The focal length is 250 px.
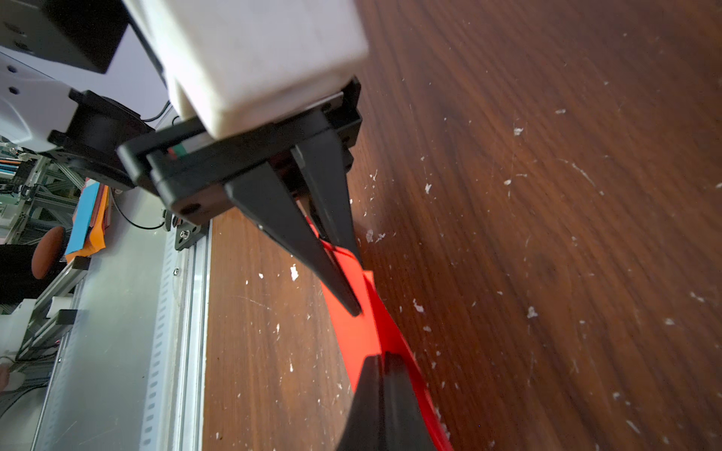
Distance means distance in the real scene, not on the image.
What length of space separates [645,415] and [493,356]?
2.30 inches

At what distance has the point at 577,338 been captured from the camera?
122 millimetres

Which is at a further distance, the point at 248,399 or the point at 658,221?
the point at 248,399

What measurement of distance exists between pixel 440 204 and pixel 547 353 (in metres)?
0.10

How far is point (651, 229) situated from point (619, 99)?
0.07 meters

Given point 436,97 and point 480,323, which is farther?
point 436,97

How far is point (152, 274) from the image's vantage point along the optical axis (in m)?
0.40

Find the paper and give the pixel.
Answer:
(355,335)

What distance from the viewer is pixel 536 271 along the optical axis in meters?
0.14

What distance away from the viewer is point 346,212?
11.7cm

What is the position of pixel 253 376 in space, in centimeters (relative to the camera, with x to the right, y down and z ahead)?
(-10.8, 12.5, 22.7)

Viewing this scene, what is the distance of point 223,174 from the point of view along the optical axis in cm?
10.0

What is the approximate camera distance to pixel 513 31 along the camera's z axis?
0.18 m

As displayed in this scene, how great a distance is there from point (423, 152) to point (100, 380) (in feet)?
1.88

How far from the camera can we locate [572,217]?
0.14 m

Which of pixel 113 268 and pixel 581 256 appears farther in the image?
pixel 113 268

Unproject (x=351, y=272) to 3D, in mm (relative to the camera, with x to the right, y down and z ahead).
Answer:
(-10, 19, 115)

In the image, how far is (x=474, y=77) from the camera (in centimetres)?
18.9
